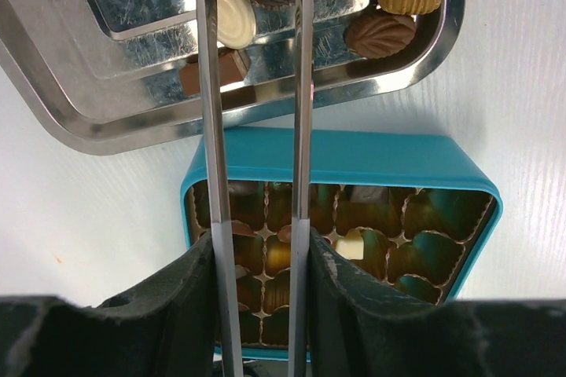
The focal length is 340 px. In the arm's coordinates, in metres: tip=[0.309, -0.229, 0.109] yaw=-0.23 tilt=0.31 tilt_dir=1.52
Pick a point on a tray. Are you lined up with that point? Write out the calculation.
Tray: pixel (93, 54)
Spot straight below the gripper: (266, 184)
Gap right in the picture: about -0.107 m
Gap up in the picture: about 0.055 m
Picture right, in the arm's axes = (cos(yaw), sin(yaw)) = (cos(-0.23), sin(-0.23)) = (0.974, -0.228)
Picture up, in the arm's axes = (-sin(yaw), cos(yaw)) = (0.228, 0.974)
Move = gap right * picture right + gap up * picture up = -0.107 * (0.974, -0.228) + 0.055 * (0.228, 0.974) = (-0.092, 0.078) m
New position = tip + move = (0.309, -0.229) + (-0.092, 0.078) = (0.217, -0.151) m
Distance to move = sqrt((-0.092)^2 + 0.078^2) = 0.121 m
Lined up (within 0.02 m)? 0.121 >= 0.02, so no
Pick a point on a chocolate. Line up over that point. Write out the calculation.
Chocolate: pixel (380, 33)
Spot straight below the gripper: (266, 184)
Gap right in the picture: about 0.058 m
Gap up in the picture: about 0.069 m
Picture right, in the arm's axes = (cos(yaw), sin(yaw)) = (cos(-0.23), sin(-0.23)) = (0.974, -0.228)
Picture up, in the arm's axes = (-sin(yaw), cos(yaw)) = (0.228, 0.974)
Move = gap right * picture right + gap up * picture up = 0.058 * (0.974, -0.228) + 0.069 * (0.228, 0.974) = (0.072, 0.054) m
New position = tip + move = (0.309, -0.229) + (0.072, 0.054) = (0.381, -0.175) m
Distance to move = sqrt(0.072^2 + 0.054^2) = 0.090 m
Already lined up (within 0.02 m)? 0.090 >= 0.02, so no
